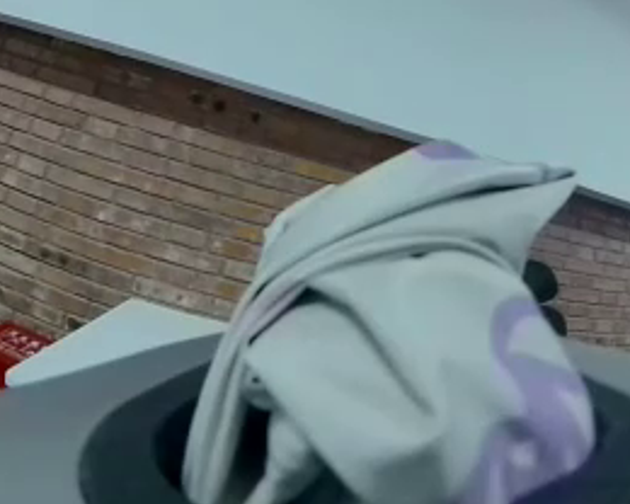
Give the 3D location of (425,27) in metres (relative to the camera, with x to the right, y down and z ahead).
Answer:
(0.338, -0.692, 0.959)

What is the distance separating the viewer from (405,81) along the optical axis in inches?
38.13

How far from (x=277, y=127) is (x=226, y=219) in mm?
317

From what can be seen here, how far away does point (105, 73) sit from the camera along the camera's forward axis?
3.306 ft

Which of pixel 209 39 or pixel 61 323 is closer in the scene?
pixel 209 39

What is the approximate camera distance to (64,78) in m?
0.995

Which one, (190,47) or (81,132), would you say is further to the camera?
(81,132)

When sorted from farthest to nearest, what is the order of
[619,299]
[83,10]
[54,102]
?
[619,299] → [54,102] → [83,10]

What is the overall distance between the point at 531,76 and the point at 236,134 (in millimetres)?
1018

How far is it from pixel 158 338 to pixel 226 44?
77.9 cm

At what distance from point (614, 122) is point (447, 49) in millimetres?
770

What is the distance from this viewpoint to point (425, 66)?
970 mm

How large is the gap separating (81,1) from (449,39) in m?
1.166

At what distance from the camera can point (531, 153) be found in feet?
3.392

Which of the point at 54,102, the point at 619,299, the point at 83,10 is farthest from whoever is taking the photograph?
the point at 619,299

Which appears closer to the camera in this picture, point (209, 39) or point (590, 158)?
point (209, 39)

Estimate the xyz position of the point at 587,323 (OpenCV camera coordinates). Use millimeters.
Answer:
(1057, 344, 1259)

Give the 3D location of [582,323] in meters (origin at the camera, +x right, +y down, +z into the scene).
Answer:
(1.029, 0.339, 1.255)

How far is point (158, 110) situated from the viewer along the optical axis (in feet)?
3.404

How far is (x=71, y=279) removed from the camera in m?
1.057

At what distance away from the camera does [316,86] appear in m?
0.943

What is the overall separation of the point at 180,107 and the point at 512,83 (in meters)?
1.084

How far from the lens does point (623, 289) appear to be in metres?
1.272
